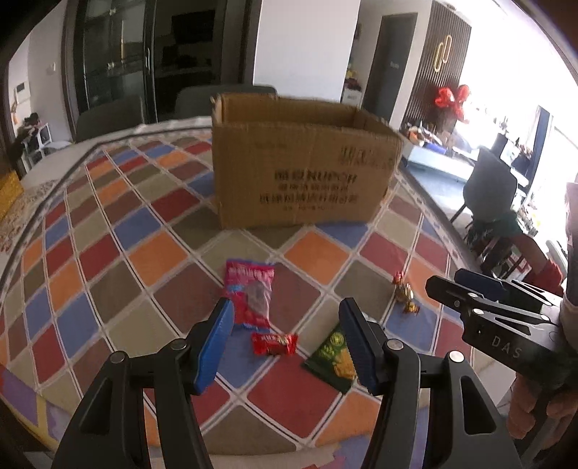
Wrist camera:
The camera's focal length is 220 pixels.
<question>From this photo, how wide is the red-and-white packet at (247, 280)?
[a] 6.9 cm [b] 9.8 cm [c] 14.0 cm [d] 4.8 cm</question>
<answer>d</answer>
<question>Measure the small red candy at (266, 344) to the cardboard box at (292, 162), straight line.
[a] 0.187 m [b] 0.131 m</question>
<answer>a</answer>
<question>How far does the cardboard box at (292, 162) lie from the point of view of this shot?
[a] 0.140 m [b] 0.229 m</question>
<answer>b</answer>
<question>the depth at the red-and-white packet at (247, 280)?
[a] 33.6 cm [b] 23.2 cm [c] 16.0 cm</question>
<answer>b</answer>
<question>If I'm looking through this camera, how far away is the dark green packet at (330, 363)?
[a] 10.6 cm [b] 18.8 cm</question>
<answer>b</answer>
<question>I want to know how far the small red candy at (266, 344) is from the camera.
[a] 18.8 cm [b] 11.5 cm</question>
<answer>a</answer>
